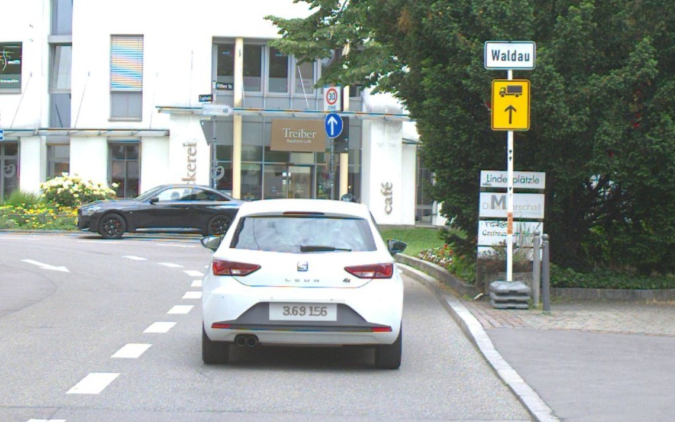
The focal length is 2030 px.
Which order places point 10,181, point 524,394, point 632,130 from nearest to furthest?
point 524,394 < point 632,130 < point 10,181

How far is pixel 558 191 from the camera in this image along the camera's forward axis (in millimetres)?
25336

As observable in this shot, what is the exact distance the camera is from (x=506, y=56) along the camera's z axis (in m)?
24.3

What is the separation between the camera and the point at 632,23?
25.0m

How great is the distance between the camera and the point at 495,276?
26.0 meters

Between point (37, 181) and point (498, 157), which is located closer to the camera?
point (498, 157)

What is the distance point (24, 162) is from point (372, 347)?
4117 cm

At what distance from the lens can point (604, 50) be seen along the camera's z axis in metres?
24.7

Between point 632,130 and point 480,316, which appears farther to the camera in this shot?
point 632,130

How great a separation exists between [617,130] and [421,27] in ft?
13.4

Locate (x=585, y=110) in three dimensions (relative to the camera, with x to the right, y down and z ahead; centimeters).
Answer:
(301, -121, 2477)

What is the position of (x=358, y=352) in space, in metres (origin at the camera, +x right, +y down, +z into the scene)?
(0.17, 1.16, 16.72)

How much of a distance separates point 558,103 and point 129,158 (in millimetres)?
41041

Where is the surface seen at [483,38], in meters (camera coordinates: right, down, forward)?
(1.89, -2.22, 26.38)

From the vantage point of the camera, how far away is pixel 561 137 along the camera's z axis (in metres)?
25.0

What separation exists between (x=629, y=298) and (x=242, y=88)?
31611mm

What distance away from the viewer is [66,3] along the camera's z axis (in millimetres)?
65637

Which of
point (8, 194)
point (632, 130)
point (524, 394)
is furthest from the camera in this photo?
point (8, 194)

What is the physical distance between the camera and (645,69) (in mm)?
25219

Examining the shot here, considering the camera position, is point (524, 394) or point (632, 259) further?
point (632, 259)

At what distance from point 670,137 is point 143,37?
41.2 meters

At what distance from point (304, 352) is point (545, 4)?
957cm

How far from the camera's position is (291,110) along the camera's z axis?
63.2 m
